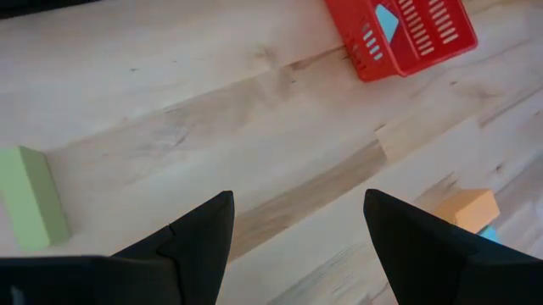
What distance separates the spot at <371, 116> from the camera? The camera is 28.0 cm from the spot at <371, 116>.
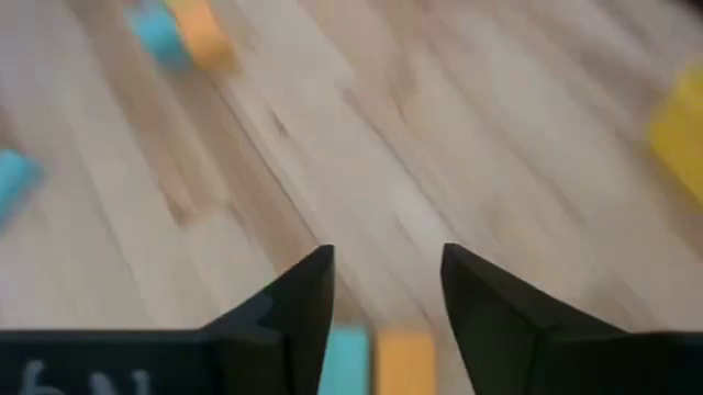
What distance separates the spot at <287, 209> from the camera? The camera is 24.4 cm from the spot at <287, 209>.
